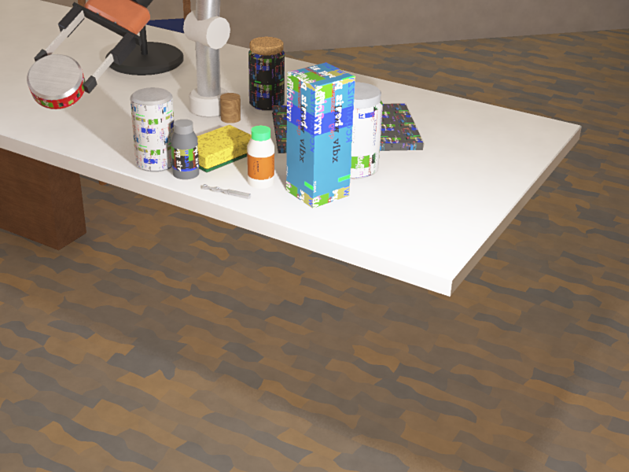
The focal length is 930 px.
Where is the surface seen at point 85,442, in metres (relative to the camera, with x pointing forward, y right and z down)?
(2.214, -0.546, 0.492)

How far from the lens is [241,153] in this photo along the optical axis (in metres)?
1.543

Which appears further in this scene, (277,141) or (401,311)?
(401,311)

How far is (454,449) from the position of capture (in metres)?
2.223

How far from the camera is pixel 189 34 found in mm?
1636

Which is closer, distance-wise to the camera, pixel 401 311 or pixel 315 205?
pixel 315 205

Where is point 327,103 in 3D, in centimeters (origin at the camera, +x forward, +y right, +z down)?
(133.4, 1.9, -19.0)

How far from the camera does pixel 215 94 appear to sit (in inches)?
66.34

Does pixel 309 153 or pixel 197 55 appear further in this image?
pixel 197 55

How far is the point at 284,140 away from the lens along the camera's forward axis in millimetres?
1582

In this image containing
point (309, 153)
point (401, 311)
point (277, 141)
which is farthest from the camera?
point (401, 311)

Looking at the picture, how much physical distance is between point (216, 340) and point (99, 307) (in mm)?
378

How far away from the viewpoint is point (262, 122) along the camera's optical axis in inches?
66.06

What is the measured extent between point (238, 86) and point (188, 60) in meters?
0.178

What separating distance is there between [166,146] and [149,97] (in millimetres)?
83

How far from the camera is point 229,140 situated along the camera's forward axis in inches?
60.73

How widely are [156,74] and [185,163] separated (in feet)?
1.530

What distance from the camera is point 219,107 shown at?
168.4 cm

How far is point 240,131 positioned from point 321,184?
0.243 meters

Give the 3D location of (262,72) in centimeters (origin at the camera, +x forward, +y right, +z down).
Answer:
(167.9, -9.5, -29.5)

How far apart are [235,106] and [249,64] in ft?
0.297

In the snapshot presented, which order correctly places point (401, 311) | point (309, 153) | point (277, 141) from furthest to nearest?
point (401, 311), point (277, 141), point (309, 153)

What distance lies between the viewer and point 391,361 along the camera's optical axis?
8.215ft
